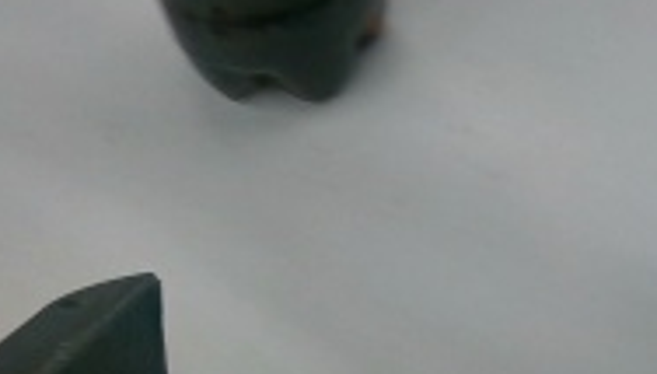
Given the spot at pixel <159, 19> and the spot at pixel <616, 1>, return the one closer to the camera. The spot at pixel <616, 1>
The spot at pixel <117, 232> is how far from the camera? ~8.1 inches
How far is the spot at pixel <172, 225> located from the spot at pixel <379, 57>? ~3.0 inches
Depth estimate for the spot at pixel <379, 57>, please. ~8.9 inches
